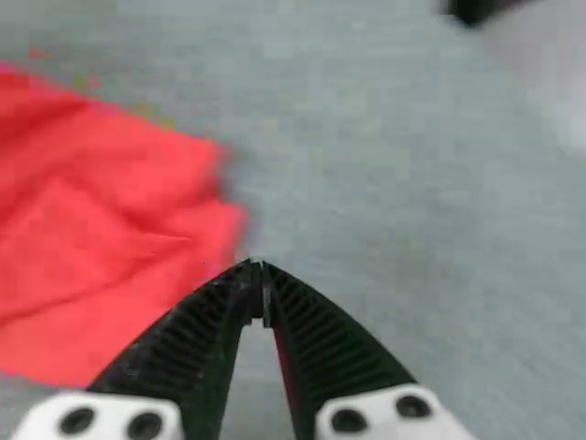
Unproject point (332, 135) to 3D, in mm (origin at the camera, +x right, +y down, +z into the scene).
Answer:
(32, -55, 290)

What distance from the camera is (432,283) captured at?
12.29 inches

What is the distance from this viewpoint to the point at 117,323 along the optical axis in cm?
24.1

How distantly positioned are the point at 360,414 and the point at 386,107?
262mm

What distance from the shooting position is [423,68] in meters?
0.32

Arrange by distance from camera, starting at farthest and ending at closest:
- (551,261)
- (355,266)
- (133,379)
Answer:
(551,261), (355,266), (133,379)

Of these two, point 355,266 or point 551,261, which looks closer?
point 355,266

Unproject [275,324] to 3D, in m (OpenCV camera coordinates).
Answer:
(-0.003, 0.030, 0.114)

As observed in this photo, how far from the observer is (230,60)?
0.886 feet

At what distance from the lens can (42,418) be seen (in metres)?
0.07

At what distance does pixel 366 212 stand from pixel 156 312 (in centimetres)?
15.5

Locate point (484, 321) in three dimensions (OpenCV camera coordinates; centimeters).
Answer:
(15.4, 8.3, 32.7)

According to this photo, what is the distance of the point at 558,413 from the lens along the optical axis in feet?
1.15

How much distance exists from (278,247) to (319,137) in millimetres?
80

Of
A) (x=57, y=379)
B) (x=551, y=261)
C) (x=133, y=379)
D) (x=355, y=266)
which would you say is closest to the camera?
(x=133, y=379)

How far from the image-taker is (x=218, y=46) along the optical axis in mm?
268

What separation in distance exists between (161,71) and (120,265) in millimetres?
120

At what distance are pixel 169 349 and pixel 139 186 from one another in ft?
0.57

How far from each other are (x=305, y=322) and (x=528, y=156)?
0.32 m

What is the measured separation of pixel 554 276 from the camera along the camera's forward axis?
1.151ft

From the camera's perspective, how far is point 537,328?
344mm

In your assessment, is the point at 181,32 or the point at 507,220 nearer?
the point at 181,32

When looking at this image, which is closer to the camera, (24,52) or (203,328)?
(203,328)
